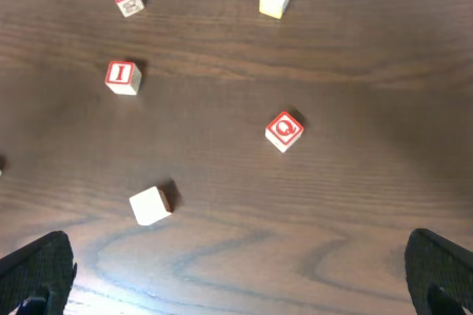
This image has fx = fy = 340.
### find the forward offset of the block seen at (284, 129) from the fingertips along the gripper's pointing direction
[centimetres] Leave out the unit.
27

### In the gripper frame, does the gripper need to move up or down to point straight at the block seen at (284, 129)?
down

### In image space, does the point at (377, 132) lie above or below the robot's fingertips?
above

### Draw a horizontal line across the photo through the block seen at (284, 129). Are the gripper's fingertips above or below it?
below

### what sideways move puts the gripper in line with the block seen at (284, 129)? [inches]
2 to the right

